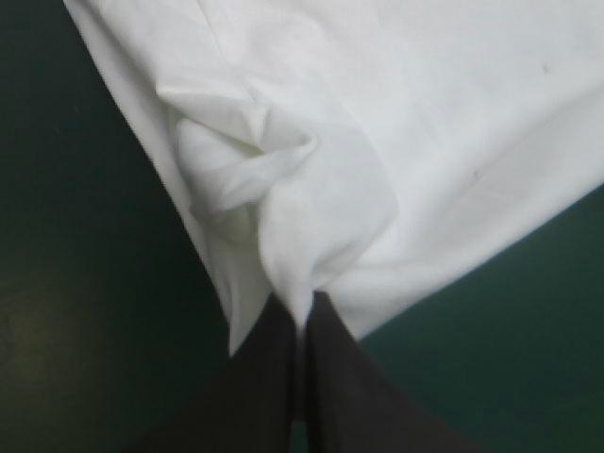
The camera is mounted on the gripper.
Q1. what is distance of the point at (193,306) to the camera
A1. About 21.7 cm.

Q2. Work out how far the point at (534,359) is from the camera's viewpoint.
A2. About 23.7 cm.

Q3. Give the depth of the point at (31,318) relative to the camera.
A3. About 20.8 cm.

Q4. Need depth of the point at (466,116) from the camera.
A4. About 22.5 cm.

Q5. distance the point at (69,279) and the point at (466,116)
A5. About 19.9 cm.

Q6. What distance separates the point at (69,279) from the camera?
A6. About 21.0 cm.

